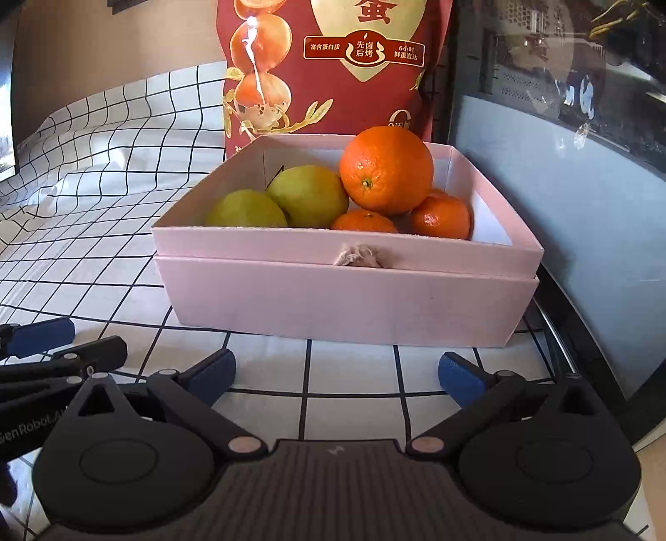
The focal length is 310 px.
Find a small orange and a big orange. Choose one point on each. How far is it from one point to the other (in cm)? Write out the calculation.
Small orange: at (357, 220), depth ~ 19.6 cm
Big orange: at (387, 167), depth ~ 19.1 cm
Offset across the image ~ 4.0 cm
Depth offset = 19.6 - 19.1 = 0.5 cm
Total distance = sqrt(offset across the image**2 + depth offset**2) = sqrt(4.0**2 + 0.5**2) = 4.0 cm
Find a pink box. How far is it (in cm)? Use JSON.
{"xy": [442, 291], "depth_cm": 14.2}
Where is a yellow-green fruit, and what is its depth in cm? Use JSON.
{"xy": [244, 207], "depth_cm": 17.3}
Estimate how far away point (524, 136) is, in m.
0.17
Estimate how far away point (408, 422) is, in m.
0.13
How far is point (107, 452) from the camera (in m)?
0.04
